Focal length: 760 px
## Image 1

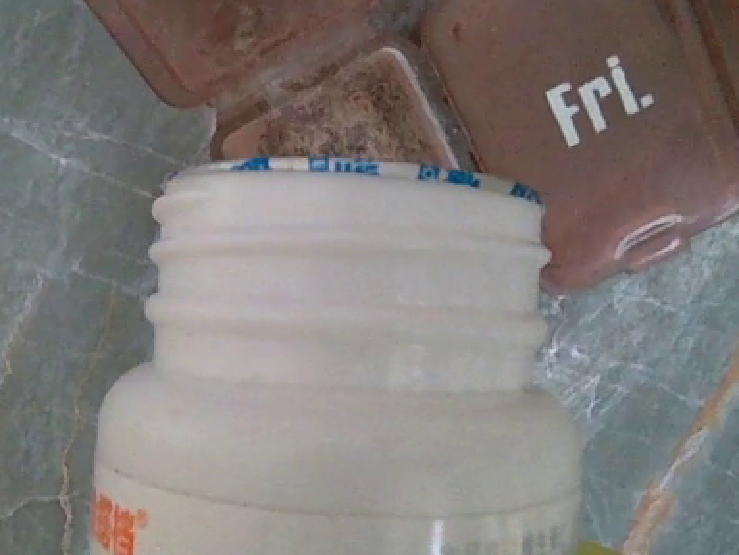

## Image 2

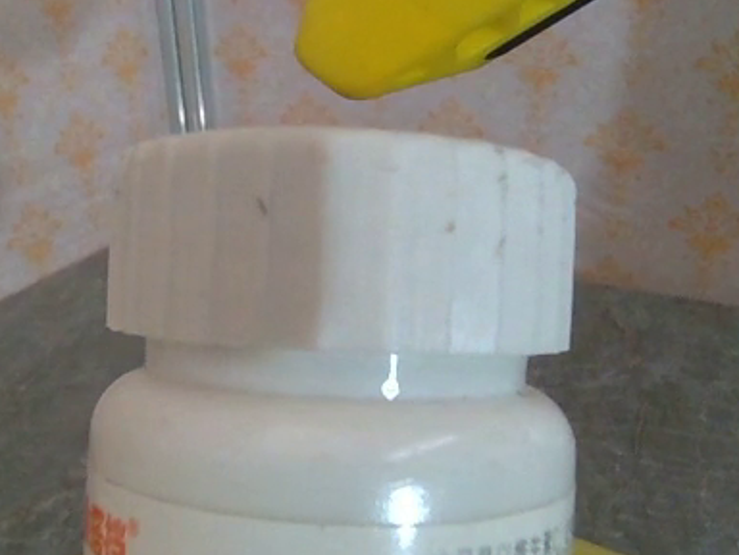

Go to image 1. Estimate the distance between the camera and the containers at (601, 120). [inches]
Around 3.5 inches
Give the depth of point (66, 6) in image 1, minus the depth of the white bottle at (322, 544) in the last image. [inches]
2.0 inches
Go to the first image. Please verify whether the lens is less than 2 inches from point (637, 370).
No
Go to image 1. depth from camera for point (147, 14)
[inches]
Around 2.8 inches
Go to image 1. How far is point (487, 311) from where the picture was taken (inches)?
Around 2.5 inches
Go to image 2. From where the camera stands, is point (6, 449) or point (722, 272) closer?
Point (6, 449)
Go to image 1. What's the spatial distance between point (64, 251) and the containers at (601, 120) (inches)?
Around 3.0 inches
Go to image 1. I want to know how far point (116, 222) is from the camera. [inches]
Around 4.4 inches
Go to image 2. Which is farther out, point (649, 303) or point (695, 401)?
Point (649, 303)
